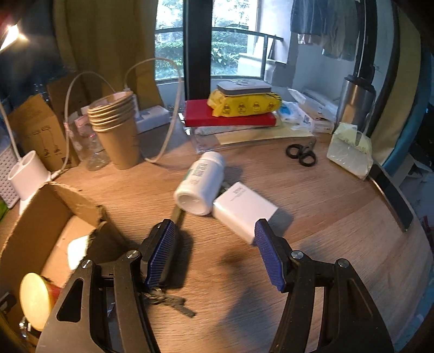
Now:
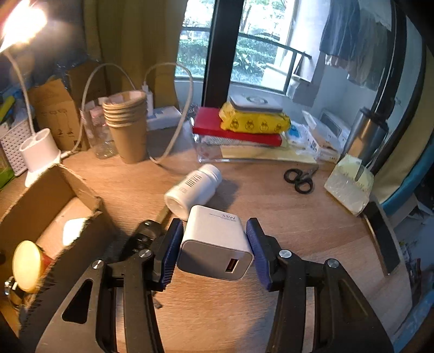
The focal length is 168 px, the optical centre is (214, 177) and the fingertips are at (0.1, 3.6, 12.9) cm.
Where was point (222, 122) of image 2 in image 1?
[213, 110]
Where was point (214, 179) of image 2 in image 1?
[221, 165]
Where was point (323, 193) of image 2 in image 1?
[327, 163]
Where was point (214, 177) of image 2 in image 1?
[220, 162]
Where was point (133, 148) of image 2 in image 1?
[126, 151]
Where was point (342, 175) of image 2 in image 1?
[342, 141]
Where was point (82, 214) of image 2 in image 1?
[84, 232]
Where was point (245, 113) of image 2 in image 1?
[235, 97]
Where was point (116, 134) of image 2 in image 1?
[106, 139]
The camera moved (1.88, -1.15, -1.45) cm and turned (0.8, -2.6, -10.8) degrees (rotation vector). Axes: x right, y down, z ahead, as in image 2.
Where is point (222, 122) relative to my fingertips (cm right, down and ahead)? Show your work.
Same point in image 1: (213, 110)
Lens distortion: small
Without the rotation = (213, 110) rotated by (-0.8, 2.6, 10.8) degrees = (233, 114)
Shift in x = 233 - 222 = 11 px
Pixels from centre = 233 - 214 = 19 px
Depth = (focal length · move right - pixels from centre · move ahead) / shift = (168 · 1.88 - 19 · (-1.45)) / 11 = (315.84 - (-27.55)) / 11 = 343.39 / 11 = 31.2 cm
Right of the camera ≈ 1.6 cm
Down from the camera ≈ -10.7 cm
Offset = (right, down, depth) - fingertips = (1.6, -10.7, 31.2) - (0.1, 3.6, 12.9) = (1.5, -14.3, 18.3) cm
Is that point where the fingertips would close? no
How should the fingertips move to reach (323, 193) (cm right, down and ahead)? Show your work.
Same point in image 1: (327, 163)
Lens distortion: too large to triangulate
Estimated depth ≈ 26.1 cm
Right of the camera ≈ 20.2 cm
Down from the camera ≈ 3.0 cm
Offset = (right, down, depth) - fingertips = (20.2, 3.0, 26.1) - (0.1, 3.6, 12.9) = (20.1, -0.6, 13.2) cm
Is that point where the fingertips would close? no
